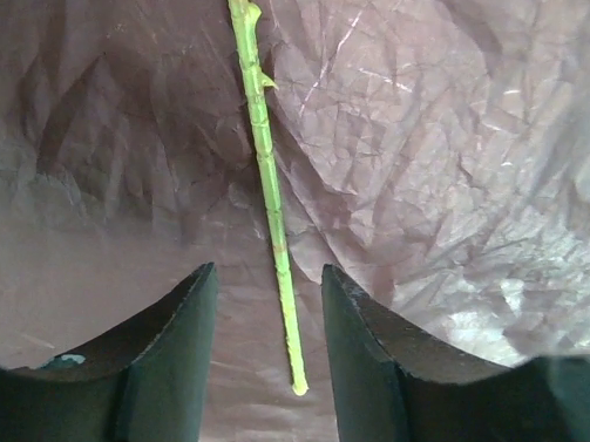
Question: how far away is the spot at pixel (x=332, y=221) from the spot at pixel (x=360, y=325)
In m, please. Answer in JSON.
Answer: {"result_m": 0.075}

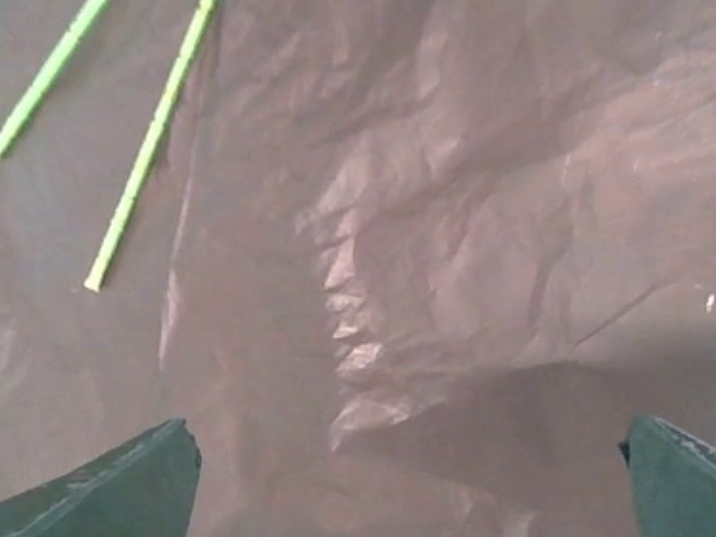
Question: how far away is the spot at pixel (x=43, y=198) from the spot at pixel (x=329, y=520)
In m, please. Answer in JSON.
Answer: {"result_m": 0.230}

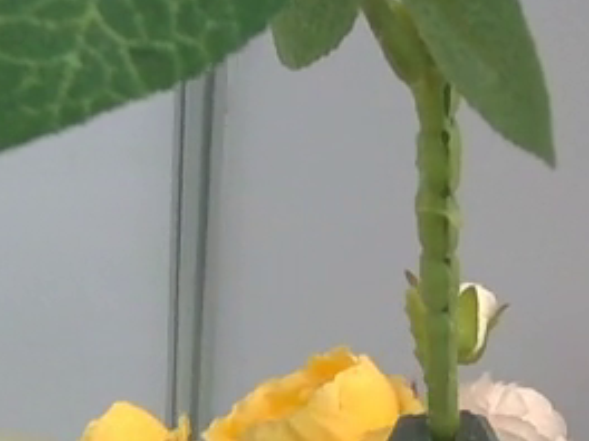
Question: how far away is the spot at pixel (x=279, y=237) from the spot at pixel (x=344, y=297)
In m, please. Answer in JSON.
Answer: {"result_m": 0.077}

